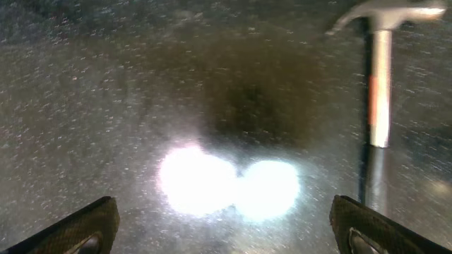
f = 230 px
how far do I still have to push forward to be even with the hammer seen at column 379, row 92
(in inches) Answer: approximately 3.4 in
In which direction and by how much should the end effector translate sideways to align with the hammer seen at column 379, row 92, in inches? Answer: 4.3 in to the right
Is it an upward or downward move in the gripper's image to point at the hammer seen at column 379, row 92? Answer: up
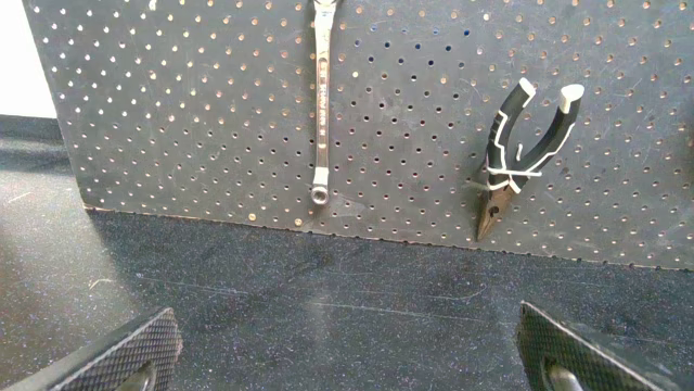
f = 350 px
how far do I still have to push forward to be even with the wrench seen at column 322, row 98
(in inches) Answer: approximately 9.9 in
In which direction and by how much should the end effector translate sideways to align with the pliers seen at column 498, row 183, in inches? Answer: 5.0 in to the right
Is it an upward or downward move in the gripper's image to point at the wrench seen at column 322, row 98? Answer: up
